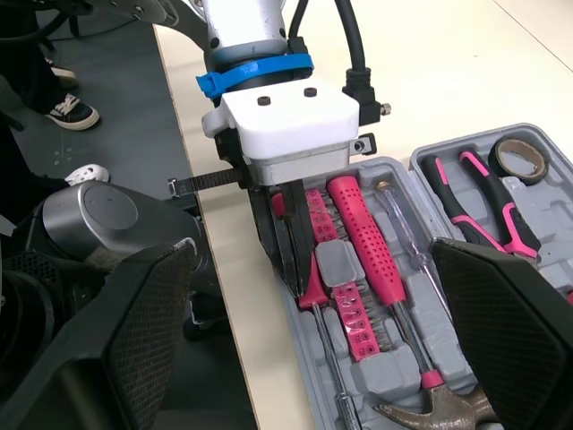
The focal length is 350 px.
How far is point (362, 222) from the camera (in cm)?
25.1
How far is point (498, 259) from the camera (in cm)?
7.4
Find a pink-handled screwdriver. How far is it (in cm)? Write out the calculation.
Location: (379, 264)
Edges: (339, 177), (432, 387)
Span in the image = √((432 - 339)² + (387 - 177)²) = 230 px
Physical span ≈ 15.2 cm
Distance from the camera = focal length · physical span / span in the image = 350 · 15.2 / 230 = 23.1 cm
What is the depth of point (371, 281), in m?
0.235
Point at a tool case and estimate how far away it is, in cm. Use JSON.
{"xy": [387, 376], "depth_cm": 20.5}
